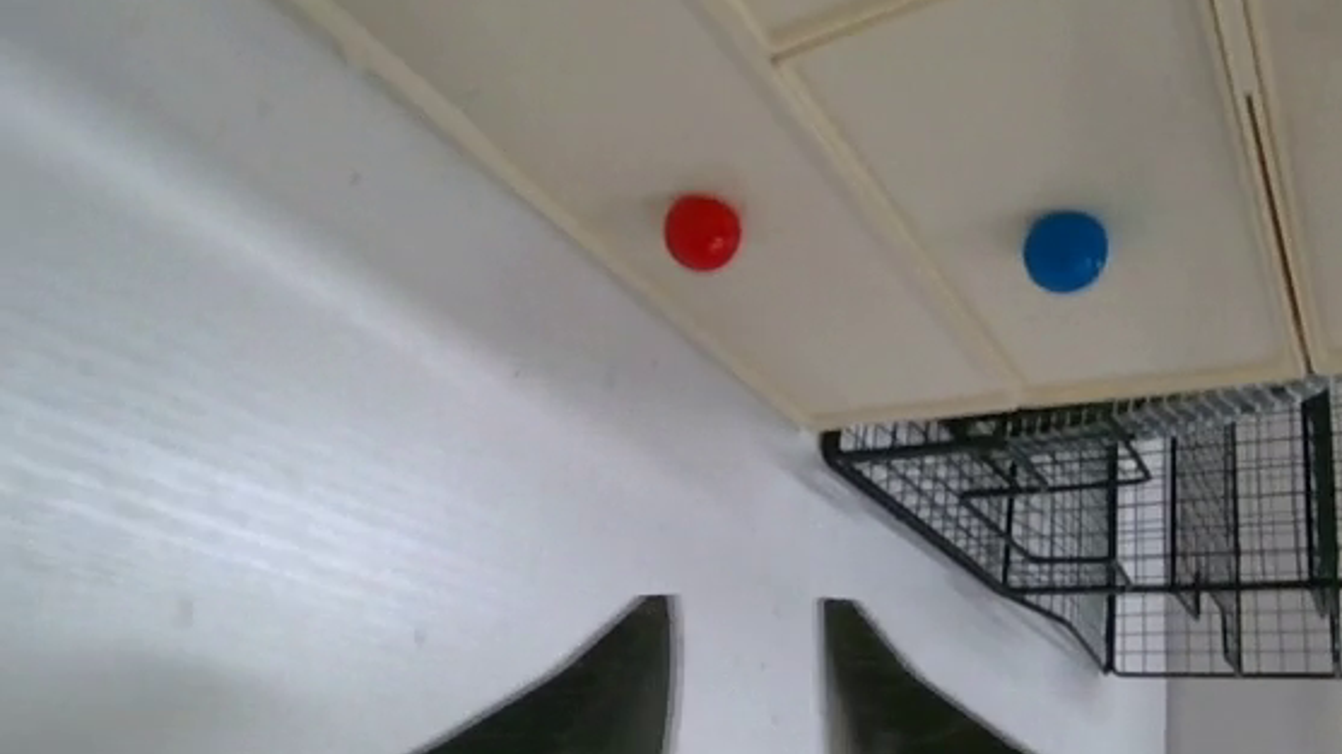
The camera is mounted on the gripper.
Suppose the small red knob at 704,227 got nudged directly toward the blue knob at 1068,239. Would it move to the right or left in the image?
=> Right
In the camera's image, would moving the blue knob at 1068,239 straight to the left head it toward the small red knob at 704,227?
=> Yes
